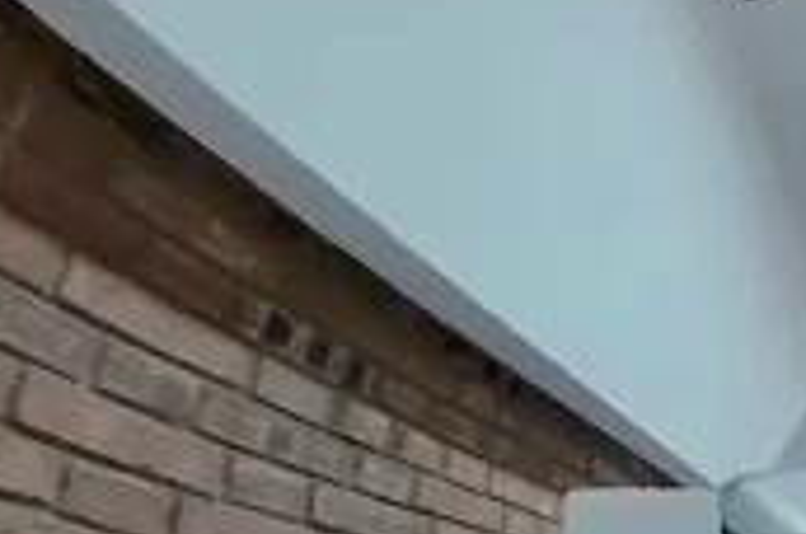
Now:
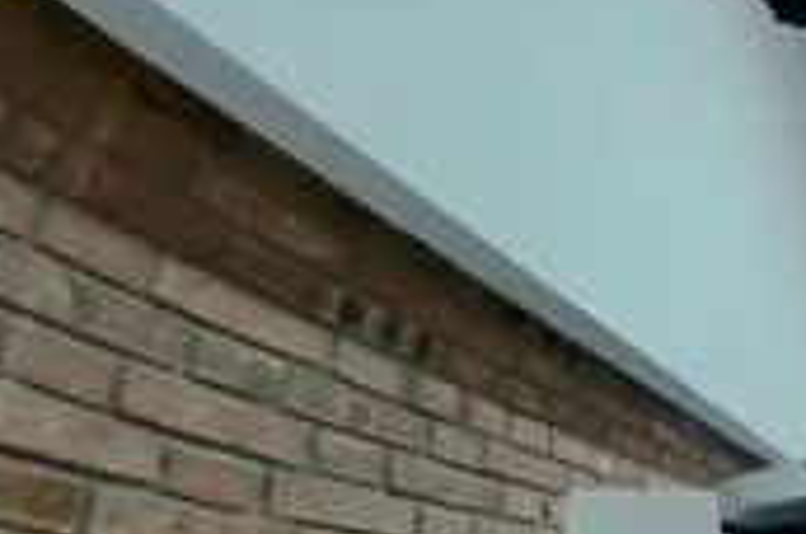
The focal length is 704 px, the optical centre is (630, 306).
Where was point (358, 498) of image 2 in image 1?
[276, 531]
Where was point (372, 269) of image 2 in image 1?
[302, 286]
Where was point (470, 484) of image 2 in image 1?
[399, 521]
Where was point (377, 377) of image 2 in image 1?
[302, 401]
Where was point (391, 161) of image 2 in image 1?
[325, 169]
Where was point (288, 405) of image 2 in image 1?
[202, 426]
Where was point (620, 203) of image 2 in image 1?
[568, 232]
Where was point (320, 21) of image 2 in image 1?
[258, 16]
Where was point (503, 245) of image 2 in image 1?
[442, 267]
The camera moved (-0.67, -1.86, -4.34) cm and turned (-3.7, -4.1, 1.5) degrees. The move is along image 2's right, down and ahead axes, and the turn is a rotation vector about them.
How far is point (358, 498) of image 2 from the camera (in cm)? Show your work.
Match in image 1: (276, 531)
Lens distortion: too large to triangulate
Depth ≈ 81.6 cm
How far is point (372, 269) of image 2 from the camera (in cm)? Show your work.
Match in image 1: (302, 286)
Lens distortion: too large to triangulate
Depth ≈ 87.5 cm
